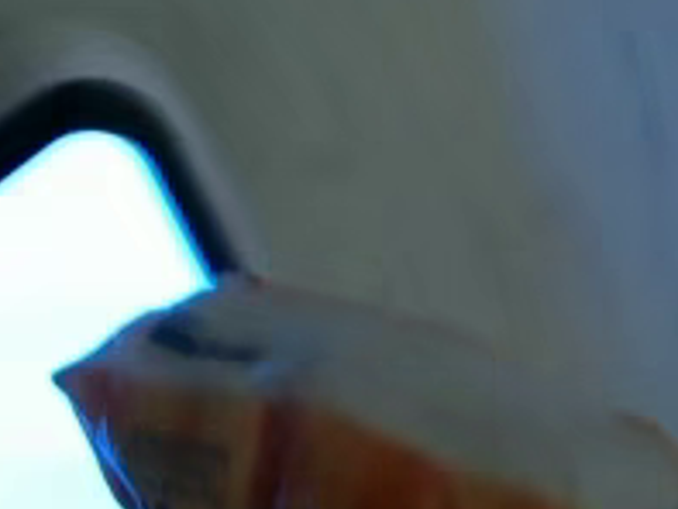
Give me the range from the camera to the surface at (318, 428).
Along the camera's viewing axis, the surface at (318, 428) is 8.1 cm out.

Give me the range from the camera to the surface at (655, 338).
Along the camera's viewing axis, the surface at (655, 338) is 20.8 cm out.

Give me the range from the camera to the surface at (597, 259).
Along the camera's viewing axis, the surface at (597, 259) is 20.5 cm out.

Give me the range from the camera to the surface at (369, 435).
Along the camera's viewing axis, the surface at (369, 435) is 7.9 cm out.

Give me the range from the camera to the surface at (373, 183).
Along the camera's viewing axis, the surface at (373, 183) is 21.0 cm out.

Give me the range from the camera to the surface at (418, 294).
Along the camera's viewing axis, the surface at (418, 294) is 21.8 cm out.

